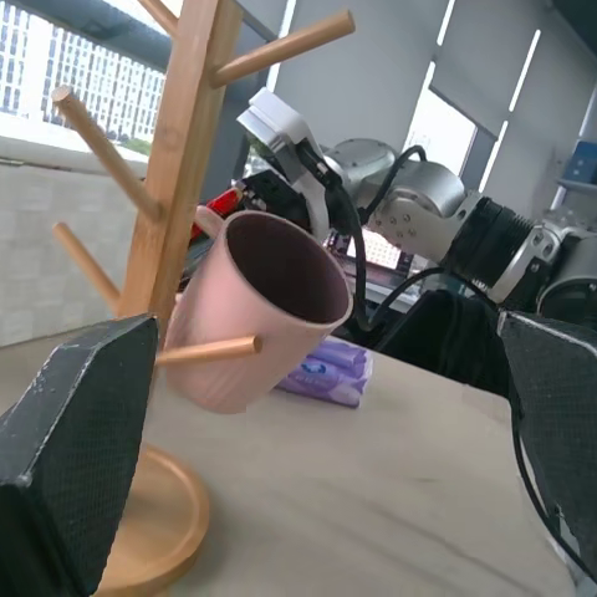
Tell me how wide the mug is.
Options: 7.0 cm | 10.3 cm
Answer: 7.0 cm
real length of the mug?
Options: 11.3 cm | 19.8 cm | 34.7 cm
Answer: 11.3 cm
